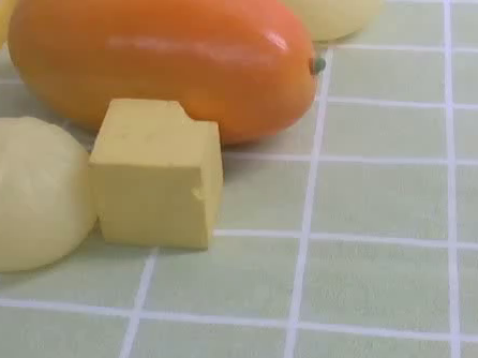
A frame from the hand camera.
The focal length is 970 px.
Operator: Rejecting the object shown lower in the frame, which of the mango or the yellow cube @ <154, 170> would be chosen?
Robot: the mango
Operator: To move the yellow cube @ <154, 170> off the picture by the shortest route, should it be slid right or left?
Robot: left
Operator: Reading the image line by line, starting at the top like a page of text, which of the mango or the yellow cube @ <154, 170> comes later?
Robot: the yellow cube
